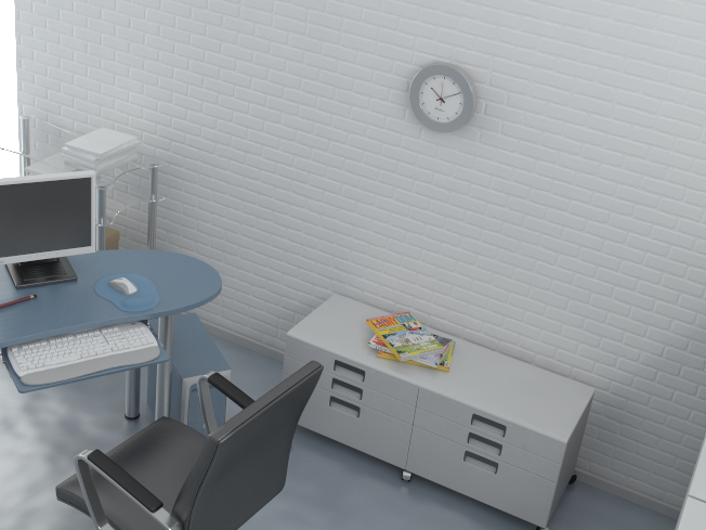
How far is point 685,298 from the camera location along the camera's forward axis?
11.9 feet

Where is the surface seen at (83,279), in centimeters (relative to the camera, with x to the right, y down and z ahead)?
(-101, 5, 372)

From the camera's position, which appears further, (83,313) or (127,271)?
(127,271)

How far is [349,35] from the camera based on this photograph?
391 cm

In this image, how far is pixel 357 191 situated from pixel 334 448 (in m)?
1.11

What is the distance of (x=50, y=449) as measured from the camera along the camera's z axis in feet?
13.2

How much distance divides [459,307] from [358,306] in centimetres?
46

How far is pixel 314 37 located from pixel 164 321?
132 cm

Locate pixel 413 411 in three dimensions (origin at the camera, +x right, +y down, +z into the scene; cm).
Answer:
(24, 58, 388)

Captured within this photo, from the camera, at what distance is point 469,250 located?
4.02 metres

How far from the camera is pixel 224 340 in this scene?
15.8ft

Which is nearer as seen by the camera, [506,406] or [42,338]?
[42,338]

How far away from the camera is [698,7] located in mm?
3211

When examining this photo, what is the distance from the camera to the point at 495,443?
3750 millimetres

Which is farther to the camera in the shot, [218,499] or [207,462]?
[218,499]

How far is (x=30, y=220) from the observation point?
11.6 ft

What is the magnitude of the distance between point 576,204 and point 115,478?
1.95m

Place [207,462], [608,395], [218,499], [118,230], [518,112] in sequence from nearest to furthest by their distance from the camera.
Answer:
[207,462], [218,499], [518,112], [608,395], [118,230]

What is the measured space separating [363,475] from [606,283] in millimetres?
1280

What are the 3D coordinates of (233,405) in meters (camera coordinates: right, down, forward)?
(-0.53, 0.62, 4.37)

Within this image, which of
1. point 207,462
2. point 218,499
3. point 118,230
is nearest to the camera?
point 207,462

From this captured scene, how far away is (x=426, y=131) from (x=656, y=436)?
1.57 m

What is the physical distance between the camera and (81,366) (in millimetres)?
3320
